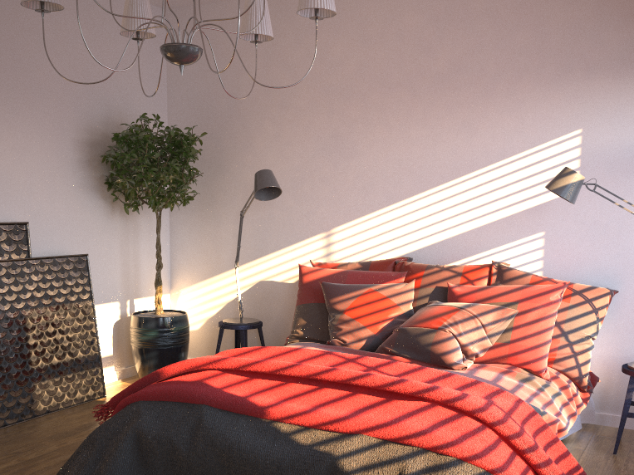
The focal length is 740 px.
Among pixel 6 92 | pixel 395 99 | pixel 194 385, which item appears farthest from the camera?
pixel 395 99

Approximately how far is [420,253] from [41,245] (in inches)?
102

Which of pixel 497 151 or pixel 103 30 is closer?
pixel 497 151

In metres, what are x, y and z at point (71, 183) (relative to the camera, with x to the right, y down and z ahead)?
(-1.73, -0.38, 5.31)

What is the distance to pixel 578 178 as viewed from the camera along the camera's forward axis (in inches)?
161

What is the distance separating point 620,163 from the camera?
451 centimetres

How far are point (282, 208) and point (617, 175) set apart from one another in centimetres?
242

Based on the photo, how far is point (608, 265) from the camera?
4.55 meters

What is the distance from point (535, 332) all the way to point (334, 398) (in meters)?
1.43

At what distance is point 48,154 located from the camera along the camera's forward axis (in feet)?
16.8

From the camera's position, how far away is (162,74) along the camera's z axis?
6127 millimetres

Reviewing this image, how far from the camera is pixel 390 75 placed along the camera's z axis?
522 cm

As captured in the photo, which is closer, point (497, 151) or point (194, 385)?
point (194, 385)

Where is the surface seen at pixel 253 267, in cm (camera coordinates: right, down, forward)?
(-50, 24, 583)

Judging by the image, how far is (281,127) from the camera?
18.6ft

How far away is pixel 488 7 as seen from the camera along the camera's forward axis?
488 centimetres

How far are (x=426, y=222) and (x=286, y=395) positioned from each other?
7.23 ft

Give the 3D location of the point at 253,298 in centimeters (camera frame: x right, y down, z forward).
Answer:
(-50, 49, 585)

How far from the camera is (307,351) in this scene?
12.3ft

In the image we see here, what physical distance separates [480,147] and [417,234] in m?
0.73

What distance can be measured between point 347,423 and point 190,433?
29.5 inches

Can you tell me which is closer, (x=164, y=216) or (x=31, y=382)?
(x=31, y=382)

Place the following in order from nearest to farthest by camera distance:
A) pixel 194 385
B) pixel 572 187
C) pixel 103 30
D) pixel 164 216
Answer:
pixel 194 385 → pixel 572 187 → pixel 103 30 → pixel 164 216
